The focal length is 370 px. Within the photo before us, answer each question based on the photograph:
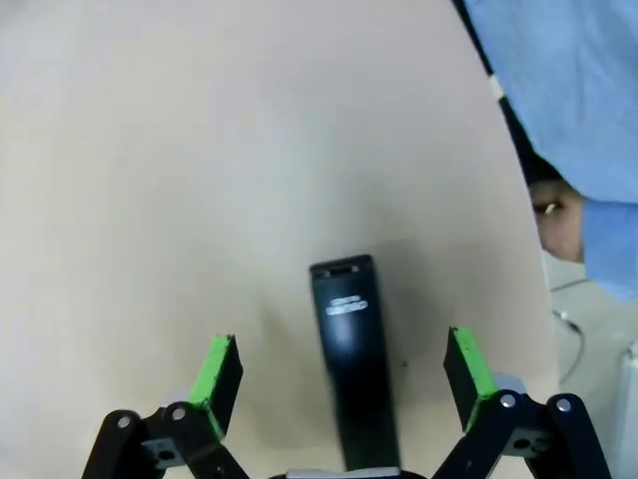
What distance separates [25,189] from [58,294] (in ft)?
0.244

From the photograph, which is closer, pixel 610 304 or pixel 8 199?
pixel 8 199

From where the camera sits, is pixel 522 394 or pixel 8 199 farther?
pixel 8 199

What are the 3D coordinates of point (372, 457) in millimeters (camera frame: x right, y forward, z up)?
(26, 159, -107)

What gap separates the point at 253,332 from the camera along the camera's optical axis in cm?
19.5

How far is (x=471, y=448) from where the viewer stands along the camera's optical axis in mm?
72

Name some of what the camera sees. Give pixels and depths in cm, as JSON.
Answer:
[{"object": "stapler", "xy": [351, 346], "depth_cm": 15.4}]

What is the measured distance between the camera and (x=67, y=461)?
213 millimetres

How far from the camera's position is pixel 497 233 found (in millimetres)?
185

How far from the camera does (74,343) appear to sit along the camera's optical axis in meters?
0.200

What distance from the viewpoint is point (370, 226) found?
187 millimetres

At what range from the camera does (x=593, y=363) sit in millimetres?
1131

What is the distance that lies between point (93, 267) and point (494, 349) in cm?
24.3

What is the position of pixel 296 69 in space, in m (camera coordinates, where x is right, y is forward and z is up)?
(-0.012, 0.180, 0.089)

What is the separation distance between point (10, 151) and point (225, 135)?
166 millimetres

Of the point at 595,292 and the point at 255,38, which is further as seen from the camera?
the point at 595,292

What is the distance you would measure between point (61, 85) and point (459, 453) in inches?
10.71

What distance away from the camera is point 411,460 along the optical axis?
0.202 meters
